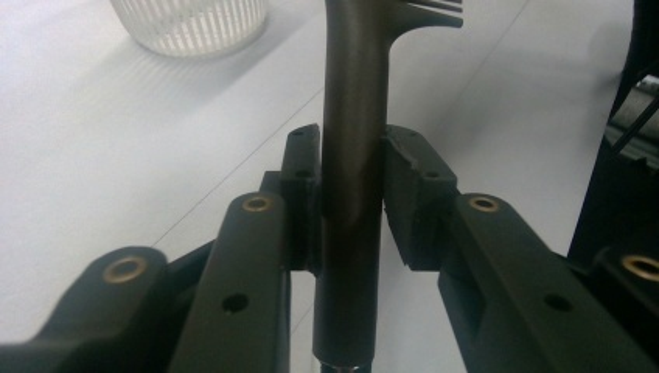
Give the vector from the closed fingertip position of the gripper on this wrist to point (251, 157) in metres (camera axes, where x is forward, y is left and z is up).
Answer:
(0.121, 0.058, 0.015)

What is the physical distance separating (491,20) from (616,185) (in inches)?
7.66

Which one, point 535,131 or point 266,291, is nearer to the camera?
point 266,291

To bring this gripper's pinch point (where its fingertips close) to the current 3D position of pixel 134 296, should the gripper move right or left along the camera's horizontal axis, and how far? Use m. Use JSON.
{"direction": "left", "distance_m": 0.037}

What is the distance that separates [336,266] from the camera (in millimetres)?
96

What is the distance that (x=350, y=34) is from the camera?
0.095 metres

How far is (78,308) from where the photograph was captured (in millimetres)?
52

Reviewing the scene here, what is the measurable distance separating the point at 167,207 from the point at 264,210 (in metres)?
0.155

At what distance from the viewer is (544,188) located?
230 millimetres

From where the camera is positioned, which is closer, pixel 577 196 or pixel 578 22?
pixel 577 196

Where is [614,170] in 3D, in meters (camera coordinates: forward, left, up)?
(0.261, -0.223, 0.013)

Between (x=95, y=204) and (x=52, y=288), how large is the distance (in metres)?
0.051

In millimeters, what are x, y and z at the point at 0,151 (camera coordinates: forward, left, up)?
(219, 214, 23)

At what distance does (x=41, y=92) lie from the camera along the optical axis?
248 millimetres

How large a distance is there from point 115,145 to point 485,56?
1.018 feet

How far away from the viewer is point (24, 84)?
0.251 metres

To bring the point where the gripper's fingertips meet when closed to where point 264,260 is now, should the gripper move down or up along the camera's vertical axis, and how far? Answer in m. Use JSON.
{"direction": "down", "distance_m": 0.018}

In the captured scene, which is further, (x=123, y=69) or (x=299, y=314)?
(x=123, y=69)

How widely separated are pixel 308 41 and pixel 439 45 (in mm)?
120

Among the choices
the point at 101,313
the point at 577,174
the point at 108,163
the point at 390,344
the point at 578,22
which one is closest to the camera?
the point at 101,313

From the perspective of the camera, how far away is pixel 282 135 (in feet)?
0.790

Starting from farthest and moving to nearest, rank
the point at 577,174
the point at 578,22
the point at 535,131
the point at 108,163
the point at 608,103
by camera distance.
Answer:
the point at 578,22
the point at 608,103
the point at 535,131
the point at 577,174
the point at 108,163

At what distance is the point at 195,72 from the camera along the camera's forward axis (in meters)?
0.270

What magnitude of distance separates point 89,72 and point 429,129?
267mm

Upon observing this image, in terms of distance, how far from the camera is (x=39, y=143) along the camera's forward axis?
0.733ft

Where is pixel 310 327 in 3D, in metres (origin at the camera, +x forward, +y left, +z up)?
(0.175, 0.010, -0.073)

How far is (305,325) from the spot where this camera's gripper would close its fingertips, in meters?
0.103
